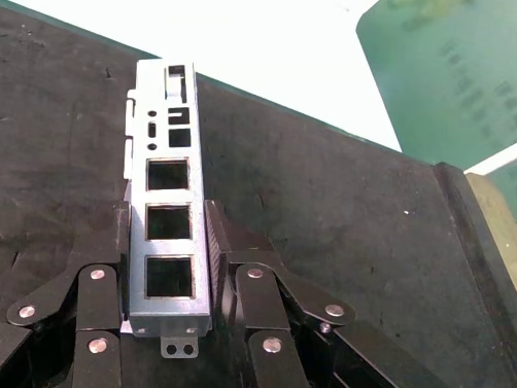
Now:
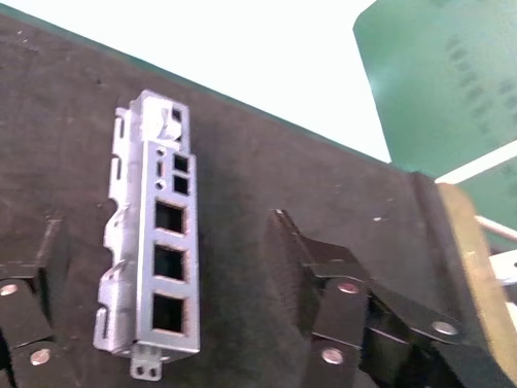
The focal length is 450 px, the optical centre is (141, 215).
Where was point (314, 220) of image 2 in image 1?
[342, 215]
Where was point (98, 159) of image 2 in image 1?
[110, 155]
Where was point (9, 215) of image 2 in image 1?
[19, 214]
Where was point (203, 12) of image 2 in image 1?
[206, 16]
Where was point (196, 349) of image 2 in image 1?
moved
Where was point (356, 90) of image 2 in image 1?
[365, 89]
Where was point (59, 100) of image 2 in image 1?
[67, 94]
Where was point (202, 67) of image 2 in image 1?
[208, 69]
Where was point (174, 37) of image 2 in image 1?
[178, 40]
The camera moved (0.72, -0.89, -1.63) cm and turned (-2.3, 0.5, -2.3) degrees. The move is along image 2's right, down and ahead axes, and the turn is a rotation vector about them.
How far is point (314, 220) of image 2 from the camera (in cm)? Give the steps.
Same point in image 1: (342, 215)
Lens distortion: small
Without the rotation = (342, 215) rotated by (2.3, -0.5, 2.3) degrees = (338, 205)
Parallax in x = 338 - 314 = 24 px
Pixels from centre = 338 - 141 = 197 px
Depth = (focal length * move right - pixels from centre * move ahead) / parallax = (450 * 0.72 - 197 * (-1.63)) / 24 = (324 - (-321.11)) / 24 = 645.11 / 24 = 26.9 cm
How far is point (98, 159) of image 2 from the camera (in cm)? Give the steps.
Same point in image 1: (110, 155)
Lens distortion: small
Without the rotation = (110, 155) rotated by (2.3, -0.5, 2.3) degrees = (109, 135)
Parallax in y = 135 - 159 = -24 px
Pixels from centre = 135 - 215 = -80 px
Depth = (focal length * move down - pixels from centre * move ahead) / parallax = (450 * (-0.89) - (-80) * (-1.63)) / (-24) = (-400.5 - 130.4) / (-24) = -530.9 / (-24) = 22.1 cm
